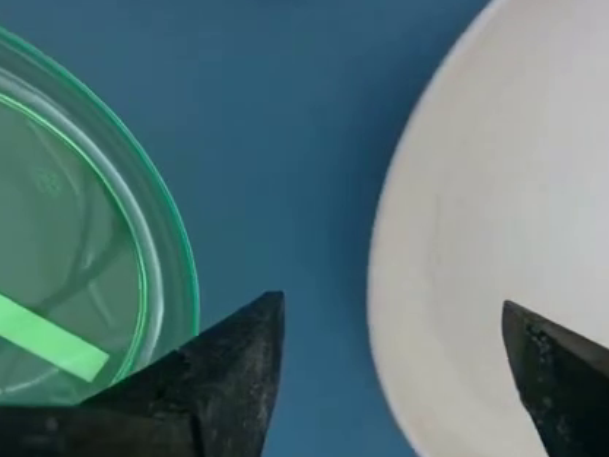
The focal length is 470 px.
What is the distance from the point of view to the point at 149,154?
14.0cm

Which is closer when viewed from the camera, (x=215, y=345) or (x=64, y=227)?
(x=215, y=345)

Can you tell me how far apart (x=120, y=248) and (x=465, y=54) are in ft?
0.38

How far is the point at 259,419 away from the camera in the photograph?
0.287 ft

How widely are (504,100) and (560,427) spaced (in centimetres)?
9.3

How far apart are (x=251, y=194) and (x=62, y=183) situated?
0.176 feet

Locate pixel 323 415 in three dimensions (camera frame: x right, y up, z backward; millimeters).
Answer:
(7, -68, -172)

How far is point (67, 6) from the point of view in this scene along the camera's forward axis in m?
0.13

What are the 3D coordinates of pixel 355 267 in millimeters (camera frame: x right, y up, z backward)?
(17, -13, -155)

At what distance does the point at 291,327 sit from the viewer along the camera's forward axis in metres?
0.16

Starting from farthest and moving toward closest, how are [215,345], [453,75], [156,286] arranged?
[156,286] > [453,75] > [215,345]

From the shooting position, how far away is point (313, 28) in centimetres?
13.4

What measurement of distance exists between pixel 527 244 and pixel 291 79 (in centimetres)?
9.2

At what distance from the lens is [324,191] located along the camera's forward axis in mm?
148

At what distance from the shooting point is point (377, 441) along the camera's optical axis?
177 millimetres

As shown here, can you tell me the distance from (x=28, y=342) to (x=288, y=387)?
0.276 ft

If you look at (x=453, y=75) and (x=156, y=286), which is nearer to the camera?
(x=453, y=75)

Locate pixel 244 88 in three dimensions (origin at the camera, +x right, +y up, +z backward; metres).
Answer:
(-0.017, 0.040, -0.137)

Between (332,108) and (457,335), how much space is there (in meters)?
0.09

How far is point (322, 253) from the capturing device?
153 millimetres

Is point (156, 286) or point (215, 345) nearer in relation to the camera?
point (215, 345)

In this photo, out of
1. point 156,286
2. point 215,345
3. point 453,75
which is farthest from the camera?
point 156,286

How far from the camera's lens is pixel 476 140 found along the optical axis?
138mm
